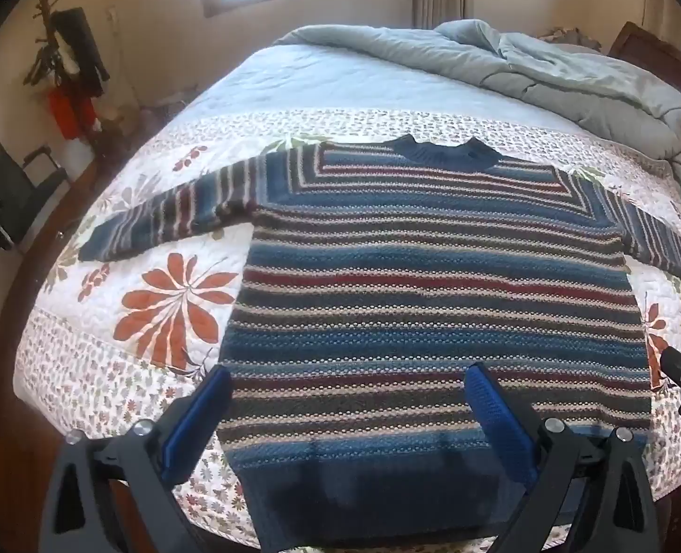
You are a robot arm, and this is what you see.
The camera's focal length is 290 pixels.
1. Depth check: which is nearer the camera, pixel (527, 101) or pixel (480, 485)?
pixel (480, 485)
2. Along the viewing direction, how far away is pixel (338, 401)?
22.5 cm
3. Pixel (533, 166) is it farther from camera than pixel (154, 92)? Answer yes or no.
no
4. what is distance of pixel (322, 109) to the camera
61.8 cm
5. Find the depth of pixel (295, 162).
42.6 cm
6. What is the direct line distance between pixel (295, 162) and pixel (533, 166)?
41.1 cm
